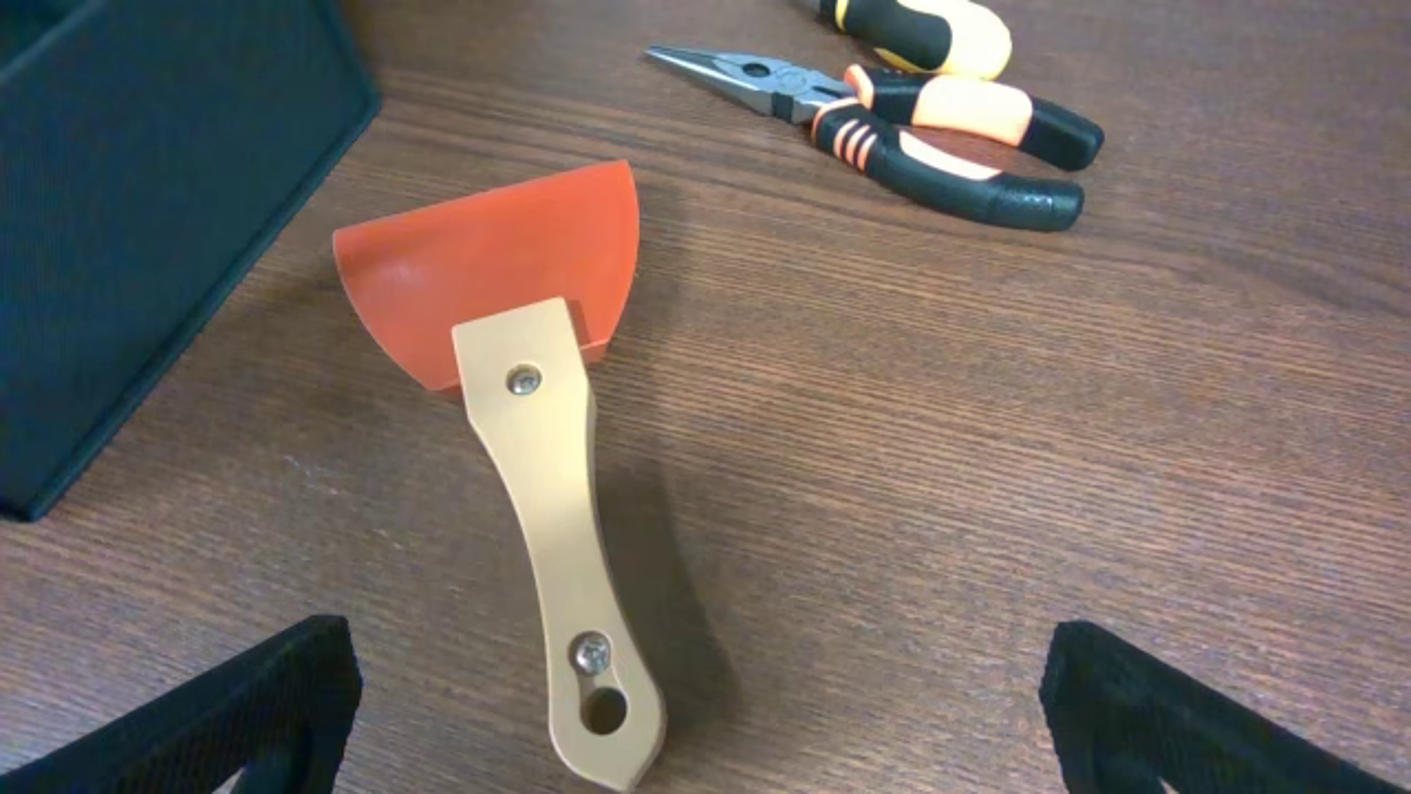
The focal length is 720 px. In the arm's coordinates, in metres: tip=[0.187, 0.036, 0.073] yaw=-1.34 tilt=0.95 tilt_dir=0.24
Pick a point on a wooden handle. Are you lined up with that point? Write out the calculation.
Wooden handle: at (530, 378)
Where the gripper would land if it went straight down: (705, 720)
Error right in the image ~ -0.049 m
Error up in the image ~ 0.087 m
Image right, in the arm's axes = (cos(yaw), sin(yaw)) = (cos(-1.34), sin(-1.34)) = (0.229, -0.973)
Image up, in the arm's axes = (-sin(yaw), cos(yaw)) = (0.973, 0.229)
Move = error right * image right + error up * image up = -0.049 * (0.229, -0.973) + 0.087 * (0.973, 0.229) = (0.073, 0.068) m
New position = tip + move = (0.187, 0.036) + (0.073, 0.068) = (0.260, 0.104) m
Length of the move = sqrt(0.073**2 + 0.068**2) = 0.100 m
Lined up (within 0.02 m)? 0.100 >= 0.02, so no
